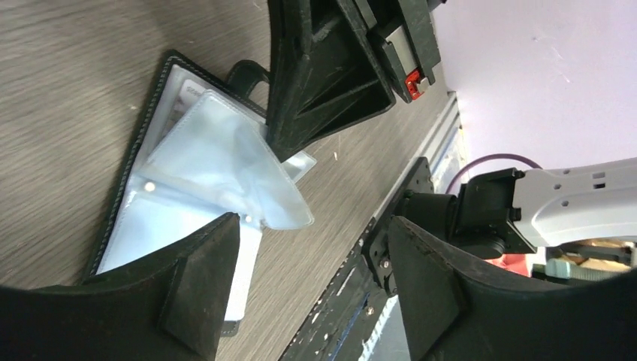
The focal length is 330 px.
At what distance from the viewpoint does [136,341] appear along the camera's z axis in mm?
67

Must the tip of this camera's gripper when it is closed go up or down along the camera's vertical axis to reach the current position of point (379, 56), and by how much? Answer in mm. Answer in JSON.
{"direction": "up", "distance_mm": 73}

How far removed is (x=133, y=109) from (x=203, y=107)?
1.41 inches

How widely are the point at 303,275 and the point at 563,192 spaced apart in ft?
0.790

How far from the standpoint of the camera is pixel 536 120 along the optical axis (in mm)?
568

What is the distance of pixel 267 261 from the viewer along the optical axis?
250 mm

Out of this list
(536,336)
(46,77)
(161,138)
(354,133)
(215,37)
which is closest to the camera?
(536,336)

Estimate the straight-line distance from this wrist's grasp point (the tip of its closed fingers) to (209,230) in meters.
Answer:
0.048

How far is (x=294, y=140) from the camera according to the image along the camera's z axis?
186 millimetres

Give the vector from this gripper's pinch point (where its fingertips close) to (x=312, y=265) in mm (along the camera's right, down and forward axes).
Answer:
(-2, 56, 143)

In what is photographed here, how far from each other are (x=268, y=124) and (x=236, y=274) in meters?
0.102

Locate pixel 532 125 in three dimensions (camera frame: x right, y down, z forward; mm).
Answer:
(384, -102, 577)

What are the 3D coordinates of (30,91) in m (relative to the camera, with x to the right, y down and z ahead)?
(-0.124, -0.039, 0.139)

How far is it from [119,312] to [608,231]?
344 mm

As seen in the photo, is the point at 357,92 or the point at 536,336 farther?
the point at 357,92

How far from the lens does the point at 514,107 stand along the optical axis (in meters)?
0.574

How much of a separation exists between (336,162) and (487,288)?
25.8 centimetres

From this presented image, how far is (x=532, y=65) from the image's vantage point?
1.704 ft

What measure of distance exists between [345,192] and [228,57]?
171mm

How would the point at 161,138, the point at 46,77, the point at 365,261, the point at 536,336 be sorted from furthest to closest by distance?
1. the point at 365,261
2. the point at 161,138
3. the point at 46,77
4. the point at 536,336

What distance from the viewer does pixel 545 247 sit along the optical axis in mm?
506

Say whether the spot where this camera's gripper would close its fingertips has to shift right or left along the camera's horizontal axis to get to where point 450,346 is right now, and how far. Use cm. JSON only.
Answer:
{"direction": "right", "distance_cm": 3.6}

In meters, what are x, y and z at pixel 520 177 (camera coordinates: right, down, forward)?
(0.203, -0.006, 0.323)

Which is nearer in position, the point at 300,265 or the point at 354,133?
the point at 300,265

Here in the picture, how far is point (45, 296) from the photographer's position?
0.044 m

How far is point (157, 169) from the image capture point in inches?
6.82
